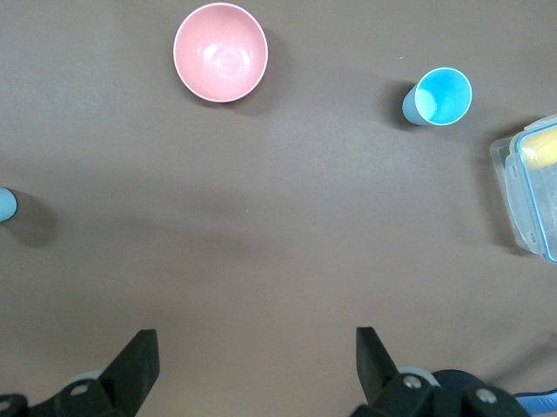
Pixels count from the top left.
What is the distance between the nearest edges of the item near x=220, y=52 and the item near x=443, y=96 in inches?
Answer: 8 inches.
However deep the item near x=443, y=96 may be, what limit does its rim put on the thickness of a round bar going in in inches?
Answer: 3 inches.
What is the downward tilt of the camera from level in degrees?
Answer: 82°.
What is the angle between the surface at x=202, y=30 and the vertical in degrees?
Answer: 39°.
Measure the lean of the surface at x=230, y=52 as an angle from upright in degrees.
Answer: 79°.
